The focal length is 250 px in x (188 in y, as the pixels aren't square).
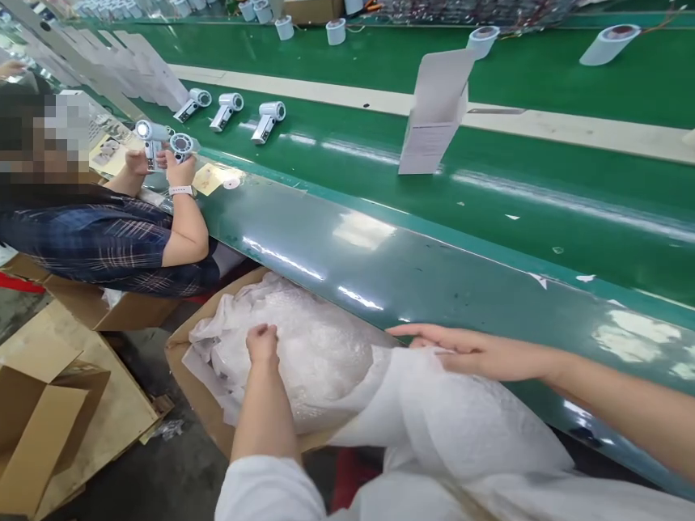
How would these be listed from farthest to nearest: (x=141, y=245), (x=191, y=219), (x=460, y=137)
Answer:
(x=460, y=137), (x=191, y=219), (x=141, y=245)

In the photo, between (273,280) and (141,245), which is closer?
(141,245)

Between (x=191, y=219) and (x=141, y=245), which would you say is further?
(x=191, y=219)

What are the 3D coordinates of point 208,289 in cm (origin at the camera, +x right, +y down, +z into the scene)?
(-49.2, 13.9, 81.6)

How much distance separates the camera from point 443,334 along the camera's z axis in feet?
1.130

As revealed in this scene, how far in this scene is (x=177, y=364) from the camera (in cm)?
59.5

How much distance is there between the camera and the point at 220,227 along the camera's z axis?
2.215 feet

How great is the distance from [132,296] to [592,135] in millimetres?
1583

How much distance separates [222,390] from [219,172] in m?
0.837

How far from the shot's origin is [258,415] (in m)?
0.349

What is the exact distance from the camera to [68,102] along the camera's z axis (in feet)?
2.102

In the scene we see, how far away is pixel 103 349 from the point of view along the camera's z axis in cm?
117.2

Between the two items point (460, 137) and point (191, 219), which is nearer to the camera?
point (191, 219)

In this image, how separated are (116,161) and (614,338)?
142.0 cm

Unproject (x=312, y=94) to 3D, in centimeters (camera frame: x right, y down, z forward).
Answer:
(-10.6, -65.4, 76.1)

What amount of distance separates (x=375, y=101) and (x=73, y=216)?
2.628 feet

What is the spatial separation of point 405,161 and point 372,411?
22.72 inches

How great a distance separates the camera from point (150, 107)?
2.698ft

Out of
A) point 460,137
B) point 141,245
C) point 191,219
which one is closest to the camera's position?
point 141,245

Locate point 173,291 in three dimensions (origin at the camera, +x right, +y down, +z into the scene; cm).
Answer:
(-53.7, 12.8, 68.3)

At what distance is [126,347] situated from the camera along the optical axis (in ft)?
4.153

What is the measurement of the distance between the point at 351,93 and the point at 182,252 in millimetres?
740

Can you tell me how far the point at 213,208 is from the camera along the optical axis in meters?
0.670
